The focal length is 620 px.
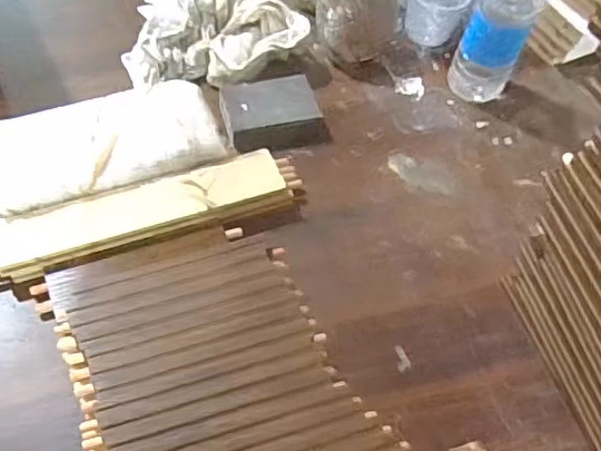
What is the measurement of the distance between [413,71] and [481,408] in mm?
416

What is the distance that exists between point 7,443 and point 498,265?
481mm

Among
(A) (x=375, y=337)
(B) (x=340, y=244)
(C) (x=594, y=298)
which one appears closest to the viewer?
(C) (x=594, y=298)

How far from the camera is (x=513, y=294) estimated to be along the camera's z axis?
59.9 centimetres

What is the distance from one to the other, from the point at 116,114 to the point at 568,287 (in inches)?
16.86

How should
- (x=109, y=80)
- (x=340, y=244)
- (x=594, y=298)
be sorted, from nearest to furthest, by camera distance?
(x=594, y=298) → (x=340, y=244) → (x=109, y=80)

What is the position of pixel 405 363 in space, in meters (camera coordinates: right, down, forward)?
(0.090, 0.125, 0.553)

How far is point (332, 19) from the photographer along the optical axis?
0.740 m

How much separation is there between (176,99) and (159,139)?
0.170 feet

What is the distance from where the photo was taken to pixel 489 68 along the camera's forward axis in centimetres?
76.0

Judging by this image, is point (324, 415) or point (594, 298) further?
point (594, 298)

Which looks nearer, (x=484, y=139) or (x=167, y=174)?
(x=167, y=174)

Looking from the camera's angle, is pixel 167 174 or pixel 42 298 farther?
pixel 167 174

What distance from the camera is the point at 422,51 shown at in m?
0.807

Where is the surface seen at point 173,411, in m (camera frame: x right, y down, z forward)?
(-0.095, 0.138, 0.437)

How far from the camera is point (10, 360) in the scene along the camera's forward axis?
51.2 centimetres

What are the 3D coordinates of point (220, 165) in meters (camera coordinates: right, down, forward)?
(-0.082, -0.056, 0.625)

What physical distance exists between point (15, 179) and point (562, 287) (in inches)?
19.19

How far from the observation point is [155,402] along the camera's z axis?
0.440m

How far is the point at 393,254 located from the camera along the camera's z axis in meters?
0.629

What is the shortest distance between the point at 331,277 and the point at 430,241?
0.115 m

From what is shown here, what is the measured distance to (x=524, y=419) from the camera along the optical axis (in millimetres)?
544

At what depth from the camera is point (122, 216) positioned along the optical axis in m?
0.581
